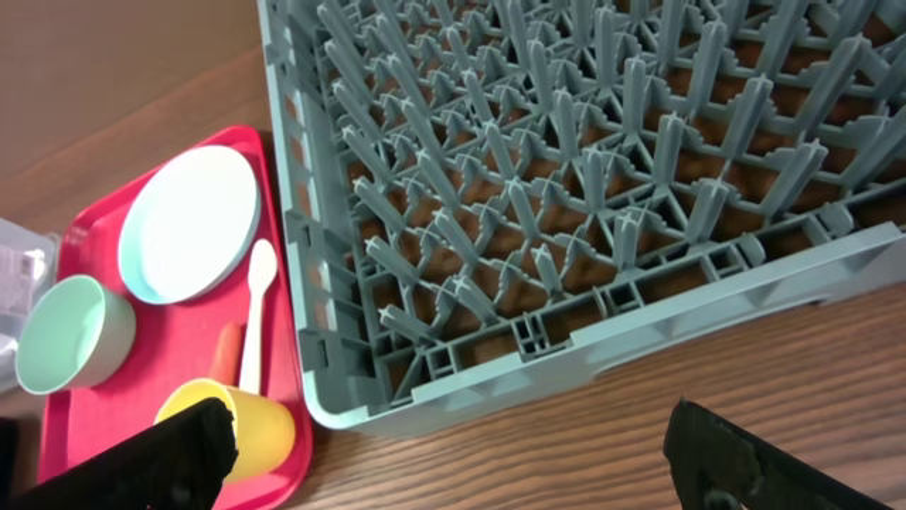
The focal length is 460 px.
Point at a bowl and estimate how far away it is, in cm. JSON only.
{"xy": [77, 337], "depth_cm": 48.3}
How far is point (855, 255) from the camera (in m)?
0.222
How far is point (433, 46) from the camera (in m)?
0.460
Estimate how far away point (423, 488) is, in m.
0.339
